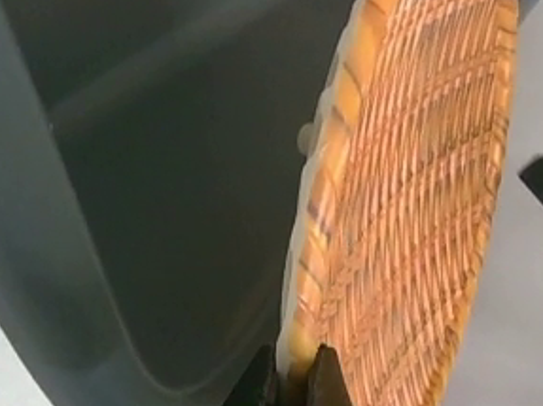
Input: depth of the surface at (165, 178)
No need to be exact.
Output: Around 287mm.
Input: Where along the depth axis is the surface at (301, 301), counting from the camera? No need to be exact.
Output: Around 124mm.
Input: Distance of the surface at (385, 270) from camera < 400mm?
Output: Yes.
